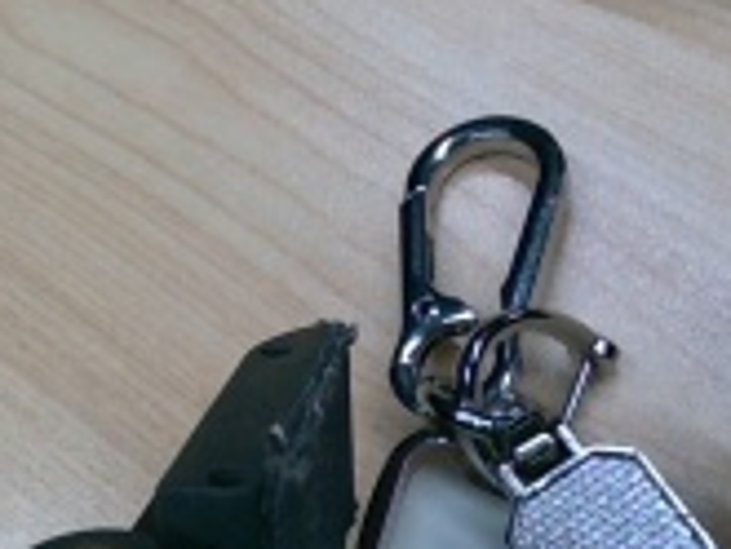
- distance the point at 152,382 to the silver clasp seen at 480,245: 4.7 centimetres
- estimated 3D distance, the point at 250,303 to the point at 73,232: 3.0 centimetres
- depth of the silver clasp seen at 480,245: 13.0 centimetres
